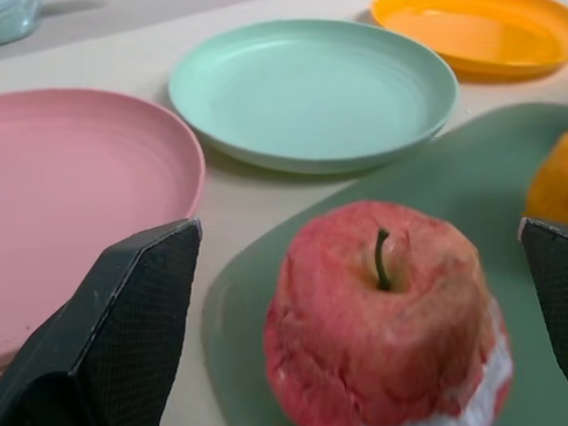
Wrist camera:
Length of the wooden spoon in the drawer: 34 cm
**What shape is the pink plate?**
The pink plate is round.

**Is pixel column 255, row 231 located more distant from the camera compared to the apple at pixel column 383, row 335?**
Yes

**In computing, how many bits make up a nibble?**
Four bits

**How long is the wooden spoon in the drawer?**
34 cm

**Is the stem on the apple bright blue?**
No, it's green.

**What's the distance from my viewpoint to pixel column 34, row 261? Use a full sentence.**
As far as I can tell, pixel column 34, row 261 is 21.8 centimetres from the camera.

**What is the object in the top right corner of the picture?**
It is an orange plate.

